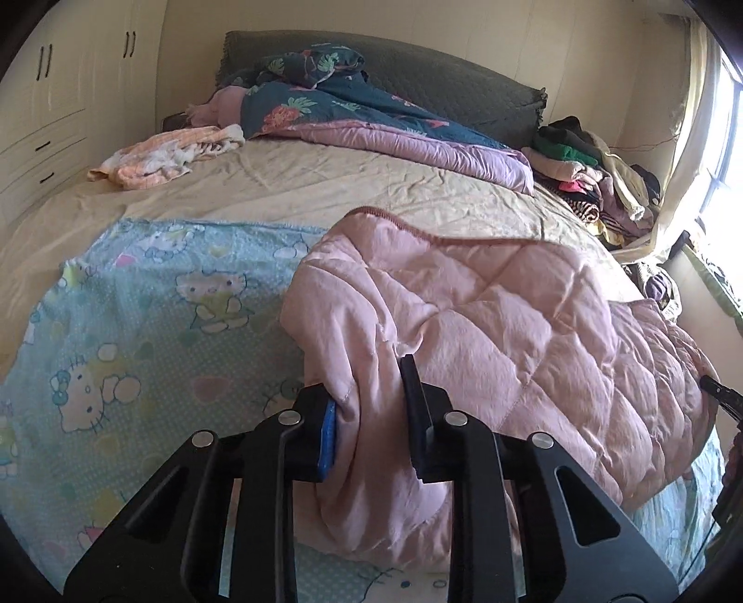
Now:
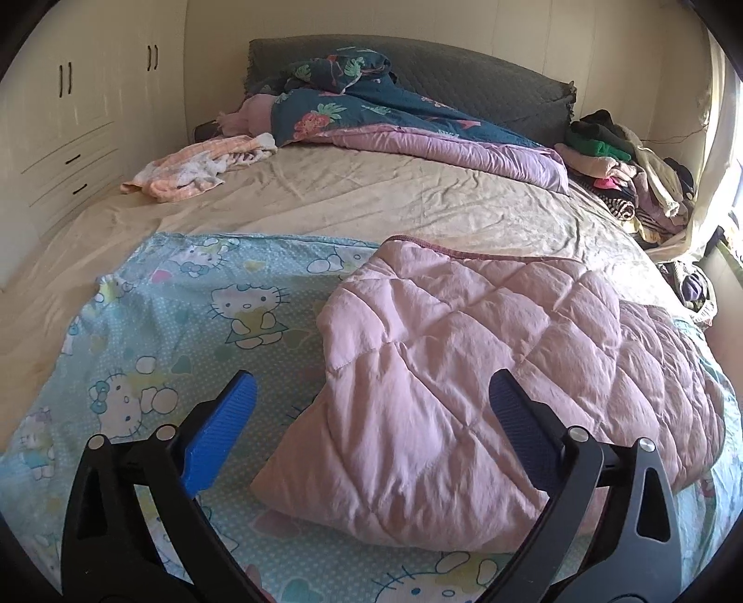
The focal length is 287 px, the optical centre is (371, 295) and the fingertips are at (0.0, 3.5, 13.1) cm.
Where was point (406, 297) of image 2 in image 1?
[387, 289]
